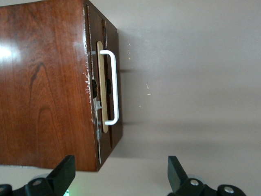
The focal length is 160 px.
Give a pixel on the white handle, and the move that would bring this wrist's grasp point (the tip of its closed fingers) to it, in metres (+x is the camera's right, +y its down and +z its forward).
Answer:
(115, 88), offset (-0.025, -0.087, 0.175)

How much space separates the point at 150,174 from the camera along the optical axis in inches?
20.80

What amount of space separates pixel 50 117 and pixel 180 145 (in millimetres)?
378

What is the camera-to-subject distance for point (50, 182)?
0.374 ft

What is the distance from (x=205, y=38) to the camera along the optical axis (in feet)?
1.438

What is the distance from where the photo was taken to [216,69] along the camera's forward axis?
1.458 feet

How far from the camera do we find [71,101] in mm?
311

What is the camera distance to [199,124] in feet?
1.561

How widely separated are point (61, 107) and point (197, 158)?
424 mm

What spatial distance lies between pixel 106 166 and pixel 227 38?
1.790 ft

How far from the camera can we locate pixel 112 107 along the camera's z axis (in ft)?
1.330

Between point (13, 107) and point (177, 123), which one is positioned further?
point (177, 123)

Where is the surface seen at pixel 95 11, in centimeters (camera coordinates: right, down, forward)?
(-7.5, -18.3, 32.5)

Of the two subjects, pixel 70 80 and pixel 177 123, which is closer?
pixel 70 80

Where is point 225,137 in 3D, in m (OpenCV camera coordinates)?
(0.278, 0.112, 0.468)

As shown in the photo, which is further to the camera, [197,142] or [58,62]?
[197,142]

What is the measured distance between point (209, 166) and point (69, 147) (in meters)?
0.421

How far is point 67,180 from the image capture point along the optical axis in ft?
0.441
